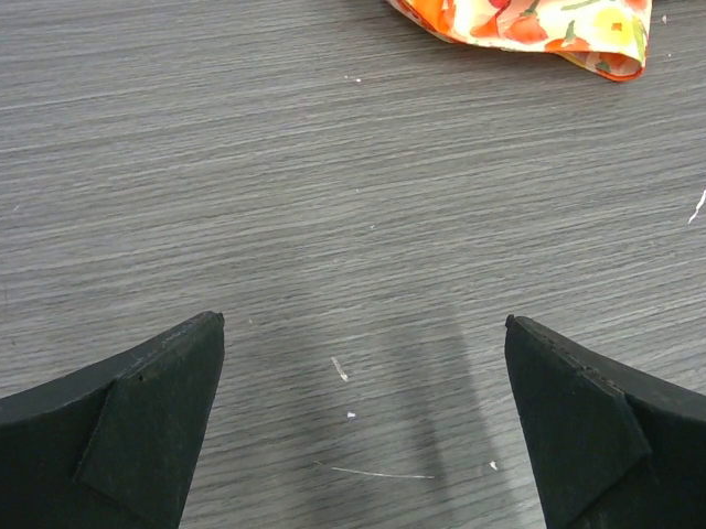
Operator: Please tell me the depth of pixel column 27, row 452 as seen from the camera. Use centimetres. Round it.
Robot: 7 cm or so.
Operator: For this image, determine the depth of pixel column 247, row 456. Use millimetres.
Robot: 173 mm or so.
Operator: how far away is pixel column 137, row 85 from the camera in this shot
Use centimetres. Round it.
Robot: Pixel column 137, row 85 sits about 24 cm away.
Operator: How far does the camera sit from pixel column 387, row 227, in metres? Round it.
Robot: Pixel column 387, row 227 sits about 0.21 m away.
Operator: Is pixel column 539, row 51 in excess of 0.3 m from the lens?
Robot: Nope.
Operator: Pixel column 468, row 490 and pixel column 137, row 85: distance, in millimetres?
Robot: Best guess: 236 mm.
